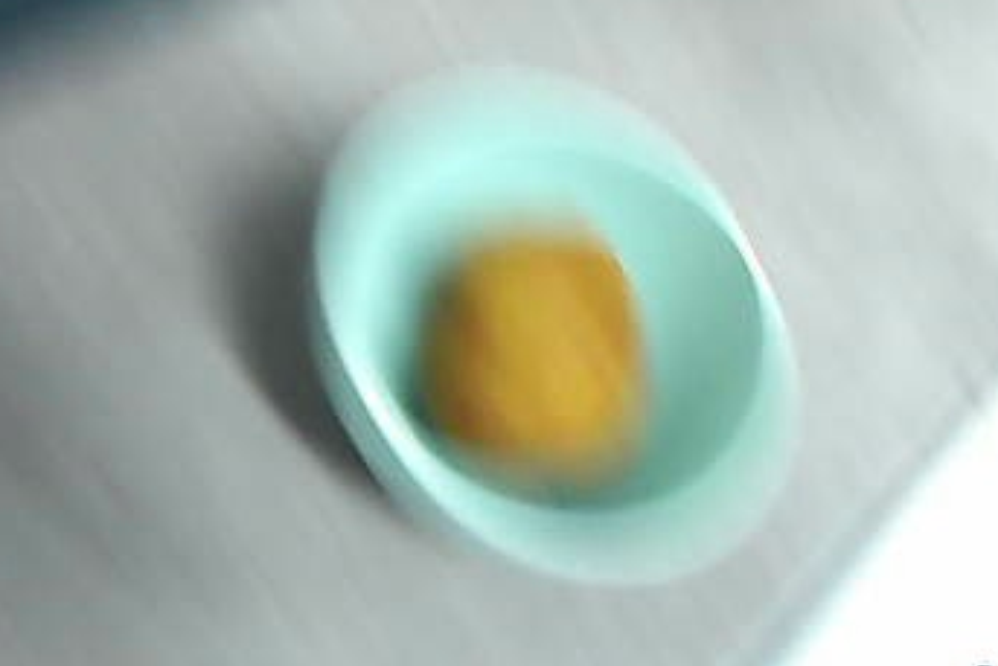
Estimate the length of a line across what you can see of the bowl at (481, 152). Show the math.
Real size ≈ 12.5 cm
Opposite edges: (312, 325), (784, 325)
Apparent size = 784 - 312 = 472 px
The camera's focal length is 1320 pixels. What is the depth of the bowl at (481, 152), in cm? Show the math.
Distance from the camera = focal length * real size / apparent size = 1320 * 12.5 / 472 = 35.0 cm
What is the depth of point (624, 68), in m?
0.428
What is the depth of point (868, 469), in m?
0.416
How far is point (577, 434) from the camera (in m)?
0.326
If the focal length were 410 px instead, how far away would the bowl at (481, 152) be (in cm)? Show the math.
Distance from the camera = focal length * real size / apparent size = 410 * 12.5 / 472 = 10.9 cm
